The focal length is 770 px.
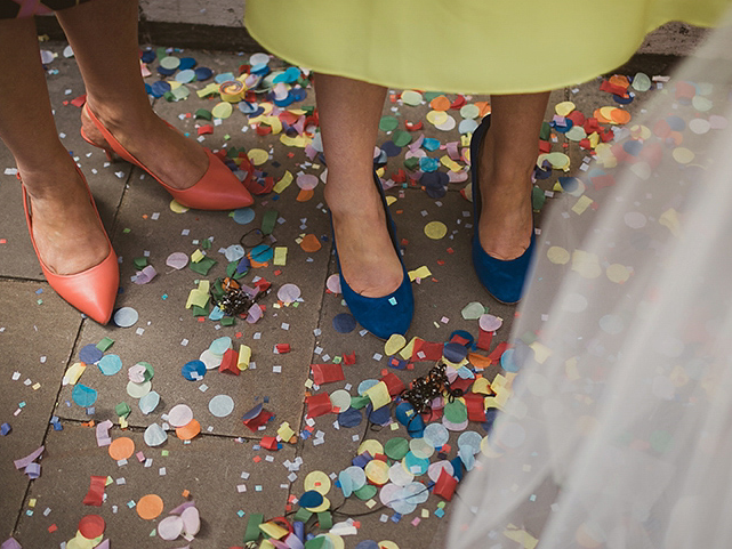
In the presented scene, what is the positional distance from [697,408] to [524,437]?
272 millimetres

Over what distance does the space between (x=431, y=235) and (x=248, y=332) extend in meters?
0.41

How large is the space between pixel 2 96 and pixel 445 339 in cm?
82

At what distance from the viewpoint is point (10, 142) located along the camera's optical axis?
1.25 meters

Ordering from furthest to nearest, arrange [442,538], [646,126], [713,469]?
[442,538] > [646,126] > [713,469]

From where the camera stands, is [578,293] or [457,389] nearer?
[578,293]

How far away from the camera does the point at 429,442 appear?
1269mm

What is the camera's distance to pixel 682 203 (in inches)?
36.0

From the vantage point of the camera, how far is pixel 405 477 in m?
1.24

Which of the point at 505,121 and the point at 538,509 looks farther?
the point at 505,121

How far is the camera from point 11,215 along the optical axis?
5.19 feet

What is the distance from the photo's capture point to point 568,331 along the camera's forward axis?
40.3 inches

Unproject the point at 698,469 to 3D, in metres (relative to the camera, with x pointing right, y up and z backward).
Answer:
(0.35, -0.21, -0.81)

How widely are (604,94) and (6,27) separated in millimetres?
1257

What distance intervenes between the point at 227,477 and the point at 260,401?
143 mm

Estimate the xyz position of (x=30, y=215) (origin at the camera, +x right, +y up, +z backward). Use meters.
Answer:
(-0.63, 0.11, -1.44)

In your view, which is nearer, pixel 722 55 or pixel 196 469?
pixel 722 55

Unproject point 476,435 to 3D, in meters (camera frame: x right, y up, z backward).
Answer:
(0.18, -0.27, -1.28)

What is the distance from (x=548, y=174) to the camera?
1.62m

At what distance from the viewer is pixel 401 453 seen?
4.13 feet

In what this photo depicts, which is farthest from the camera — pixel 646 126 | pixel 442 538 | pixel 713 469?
pixel 442 538

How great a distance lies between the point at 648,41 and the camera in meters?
1.78

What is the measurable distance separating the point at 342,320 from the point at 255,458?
300 mm
